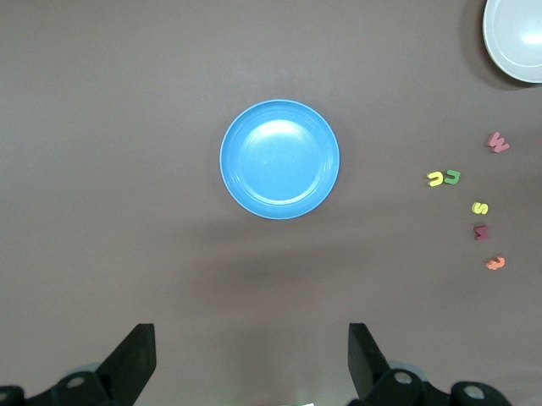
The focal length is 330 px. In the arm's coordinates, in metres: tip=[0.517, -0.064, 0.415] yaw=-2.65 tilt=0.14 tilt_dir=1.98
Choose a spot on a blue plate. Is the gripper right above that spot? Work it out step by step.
Blue plate: pixel (279, 151)
Spot straight below the gripper: (270, 189)
Gap right in the picture ≈ 0.017 m
Gap up in the picture ≈ 0.064 m
Picture right, in the arm's axes = (cos(yaw), sin(yaw)) = (cos(-2.65), sin(-2.65)) = (-0.882, -0.472)
Picture up, in the arm's axes = (-sin(yaw), cos(yaw)) = (0.472, -0.882)
Move = gap right * picture right + gap up * picture up = 0.017 * (-0.882, -0.472) + 0.064 * (0.472, -0.882) = (0.015, -0.064) m
Target = tip + move = (0.517, -0.064) + (0.015, -0.064) = (0.532, -0.128) m
Length of the move = sqrt(0.015^2 + (-0.064)^2) = 0.066 m
Lined up (within 0.02 m)? 0.066 >= 0.02, so no
